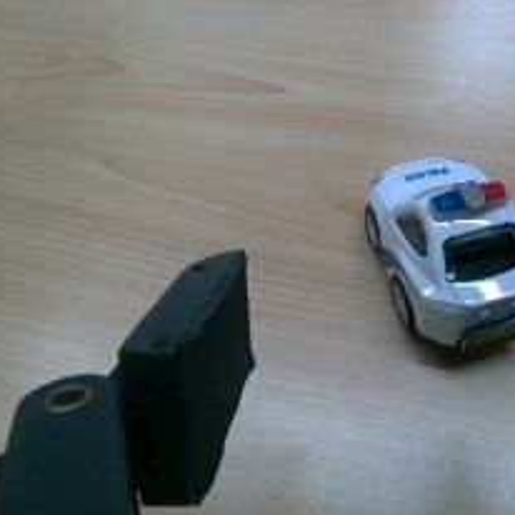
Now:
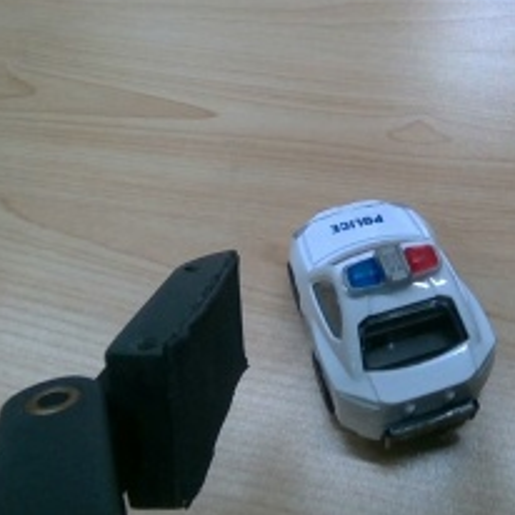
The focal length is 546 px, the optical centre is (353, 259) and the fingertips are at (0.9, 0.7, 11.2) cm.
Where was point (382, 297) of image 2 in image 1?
[463, 221]
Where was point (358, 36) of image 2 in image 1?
[407, 25]
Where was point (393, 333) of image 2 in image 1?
[468, 255]
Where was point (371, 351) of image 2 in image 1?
[452, 267]
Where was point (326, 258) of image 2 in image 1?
[406, 198]
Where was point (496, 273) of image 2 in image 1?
out of view
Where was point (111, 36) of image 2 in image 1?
[185, 23]
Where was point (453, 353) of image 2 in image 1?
out of view
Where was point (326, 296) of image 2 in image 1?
[410, 225]
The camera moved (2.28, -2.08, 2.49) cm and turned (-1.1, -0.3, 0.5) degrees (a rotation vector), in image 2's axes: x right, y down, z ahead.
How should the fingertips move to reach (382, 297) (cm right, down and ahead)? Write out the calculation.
Same point in image 1: (463, 221)
Lens distortion: small
Corrected for the turn = (463, 221) rotated by (1.1, 0.3, -0.5) degrees = (466, 209)
Parallax in y = 209 − 297 = -88 px
Pixels from centre = 209 − 259 = -50 px
Depth = (focal length × move down − pixels from centre × move ahead) / parallax = (546 × (-2.08) − (-50) × 2.49) / (-88) = (-1135.68 − (-124.5)) / (-88) = -1011.18 / (-88) = 11.5 cm
Right of the camera = (x − centre x) × depth / focal length = (382 − 353) × 11.5 / 546 = 0.6 cm
Down from the camera = (y − centre y) × depth / focal length = (297 − 259) × 11.5 / 546 = 0.8 cm
From the fingertips = (right, down, depth) − fingertips = (0.6, 0.8, 11.5) − (0.9, 0.7, 11.2) = (-0.3, 0.1, 0.3) cm
Between the fingers? yes
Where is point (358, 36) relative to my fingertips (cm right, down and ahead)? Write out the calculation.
Same point in image 1: (407, 25)
Lens distortion: small
Corrected for the turn = (407, 25) rotated by (1.1, 0.3, -0.5) degrees = (408, 12)
Parallax in x = 408 − 358 = 50 px
Pixels from centre = 408 − 353 = 55 px
Depth = (focal length × move right − pixels from centre × move ahead) / parallax = (546 × 2.28 − 55 × 2.49) / 50 = (1244.88 − 136.95) / 50 = 1107.93 / 50 = 22.2 cm
Right of the camera = (x − centre x) × depth / focal length = (358 − 353) × 22.2 / 546 = 0.2 cm
Down from the camera = (y − centre y) × depth / focal length = (36 − 259) × 22.2 / 546 = -9.1 cm
From the fingertips = (right, down, depth) − fingertips = (0.2, -9.1, 22.2) − (0.9, 0.7, 11.2) = (-0.7, -9.8, 11.0) cm
Between the fingers? no
